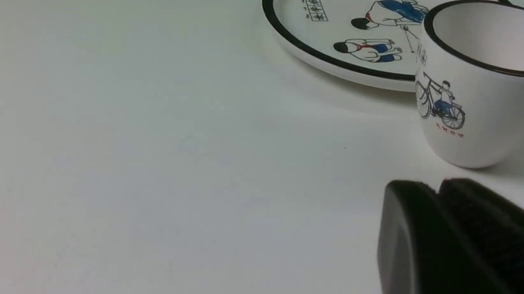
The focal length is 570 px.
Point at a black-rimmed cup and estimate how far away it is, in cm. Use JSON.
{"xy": [496, 79], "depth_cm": 26.9}
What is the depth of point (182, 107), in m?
0.367
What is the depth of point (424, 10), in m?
0.462
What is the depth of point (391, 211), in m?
0.111
